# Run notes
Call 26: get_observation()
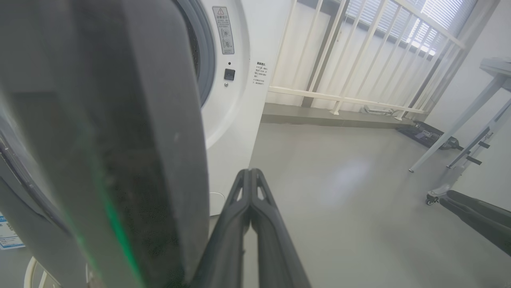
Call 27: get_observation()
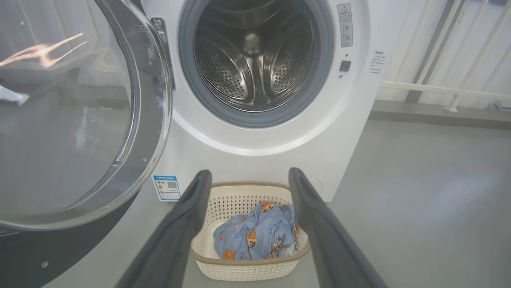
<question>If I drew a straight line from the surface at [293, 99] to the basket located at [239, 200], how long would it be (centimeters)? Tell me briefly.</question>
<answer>About 32 centimetres apart.</answer>
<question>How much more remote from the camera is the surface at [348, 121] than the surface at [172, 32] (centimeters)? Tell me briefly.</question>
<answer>The gap is 11 centimetres.</answer>
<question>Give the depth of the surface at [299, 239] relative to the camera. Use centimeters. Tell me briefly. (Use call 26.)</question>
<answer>The surface at [299, 239] sits about 64 centimetres away.</answer>
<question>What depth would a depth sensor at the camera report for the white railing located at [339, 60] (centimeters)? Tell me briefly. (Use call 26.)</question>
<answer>Somewhere near 152 centimetres.</answer>
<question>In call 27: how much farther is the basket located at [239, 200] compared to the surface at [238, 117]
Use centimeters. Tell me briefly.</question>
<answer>Roughly 8 centimetres.</answer>
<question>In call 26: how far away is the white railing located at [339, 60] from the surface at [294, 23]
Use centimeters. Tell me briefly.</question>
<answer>They're about 48 centimetres apart.</answer>
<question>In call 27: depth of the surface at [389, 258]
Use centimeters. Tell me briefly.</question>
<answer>I'd say 53 centimetres.</answer>
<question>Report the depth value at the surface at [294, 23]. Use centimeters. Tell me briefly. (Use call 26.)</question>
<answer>Approximately 128 centimetres.</answer>
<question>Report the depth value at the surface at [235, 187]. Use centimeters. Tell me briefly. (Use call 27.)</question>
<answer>Roughly 55 centimetres.</answer>
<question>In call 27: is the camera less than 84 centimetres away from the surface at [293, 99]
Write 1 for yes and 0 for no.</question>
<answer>1</answer>
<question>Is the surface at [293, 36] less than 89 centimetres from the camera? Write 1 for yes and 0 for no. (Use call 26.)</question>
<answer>0</answer>
